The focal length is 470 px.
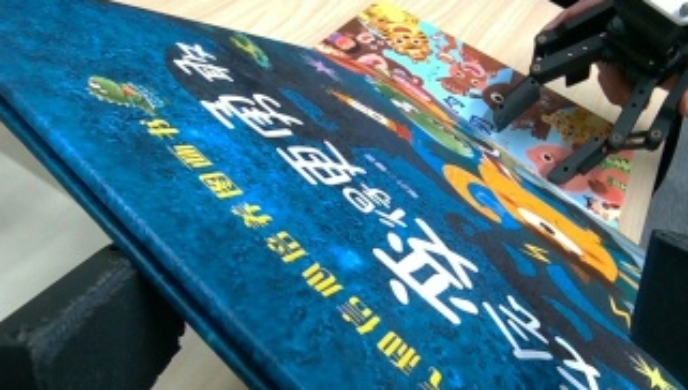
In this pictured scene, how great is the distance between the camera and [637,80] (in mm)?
297

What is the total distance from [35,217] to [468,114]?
0.947ft

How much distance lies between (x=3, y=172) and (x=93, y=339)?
0.905 feet

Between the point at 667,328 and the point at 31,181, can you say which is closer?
the point at 667,328

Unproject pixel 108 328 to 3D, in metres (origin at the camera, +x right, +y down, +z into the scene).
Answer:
(-0.033, 0.019, 0.065)

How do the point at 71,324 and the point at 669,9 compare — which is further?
the point at 669,9

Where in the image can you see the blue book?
(341, 221)

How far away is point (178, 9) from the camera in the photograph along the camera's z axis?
0.411 m

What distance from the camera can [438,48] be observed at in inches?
15.72

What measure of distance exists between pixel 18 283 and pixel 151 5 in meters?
0.264

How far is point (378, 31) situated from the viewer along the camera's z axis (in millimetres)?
396

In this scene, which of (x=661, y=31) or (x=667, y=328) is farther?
(x=661, y=31)

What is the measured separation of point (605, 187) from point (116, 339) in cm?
34.5

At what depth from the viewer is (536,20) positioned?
530 millimetres

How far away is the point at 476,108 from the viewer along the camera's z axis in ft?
1.171

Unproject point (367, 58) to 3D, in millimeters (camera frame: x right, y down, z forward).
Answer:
(19, -106, 367)

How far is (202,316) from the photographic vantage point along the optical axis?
0.066 meters

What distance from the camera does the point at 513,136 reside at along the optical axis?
1.131ft
